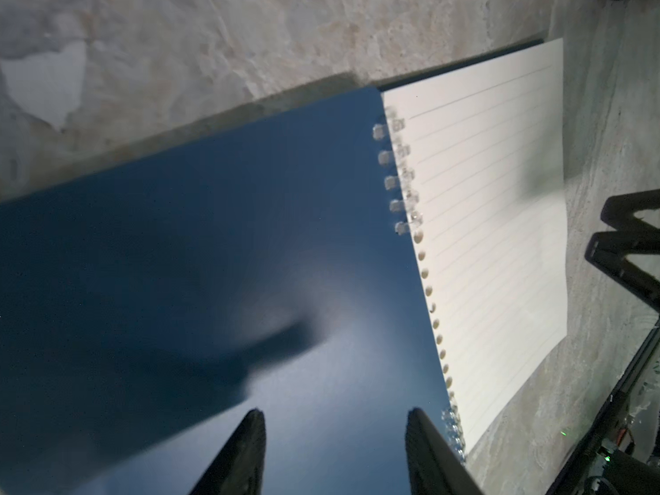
Estimate the distance between the camera and point (x=288, y=16). A rough figure will do. Say it as you would aloud.
Answer:
Ten centimetres.
depth from camera for point (x=415, y=45)
A rough figure will do. Say it as you would aloud.
Answer:
Thirteen centimetres.
Give the depth of point (x=40, y=487) relative to the camera. A rough figure will do. Say it as you would aloud.
Answer:
Nine centimetres.
Compute the depth of point (x=563, y=376) in camera coordinates. A rough figure will do. Say it as you would aloud.
Answer:
Twenty-eight centimetres.
does point (x=54, y=416) exceed 20 centimetres in distance from the camera
(yes/no)
Answer:
No.
Could you tell me how far apart point (x=40, y=487) and point (x=84, y=217) really are? A rough figure will do. Say it as you would aloud.
Answer:
Eight centimetres.
Is point (x=84, y=217) at a shallower depth than point (x=304, y=82)? (yes/no)
Answer:
Yes.
